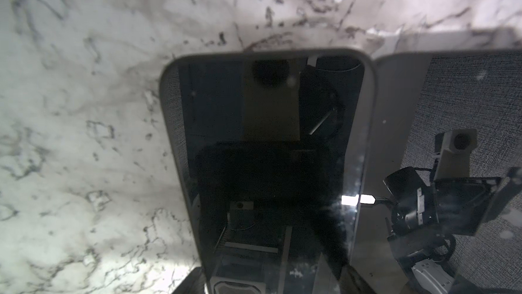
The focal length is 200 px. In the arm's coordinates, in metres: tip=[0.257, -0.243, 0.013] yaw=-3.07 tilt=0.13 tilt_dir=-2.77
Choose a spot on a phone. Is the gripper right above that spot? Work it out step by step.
Phone: pixel (264, 167)
Where the gripper would land: (268, 272)
Error right in the image ≈ -0.001 m
Error up in the image ≈ 0.051 m
Image right, in the arm's axes = (cos(yaw), sin(yaw)) = (cos(-3.07), sin(-3.07)) = (-0.997, -0.072)
Image up, in the arm's axes = (-sin(yaw), cos(yaw)) = (0.072, -0.997)
Move = error right × image right + error up × image up = -0.001 × (-0.997, -0.072) + 0.051 × (0.072, -0.997) = (0.005, -0.051) m
Target = tip + move = (0.257, -0.243) + (0.005, -0.051) = (0.262, -0.294) m
Distance to move = √(0.005² + (-0.051)²) = 0.051 m
Lined up (within 0.02 m)? 0.051 ≥ 0.02, so no
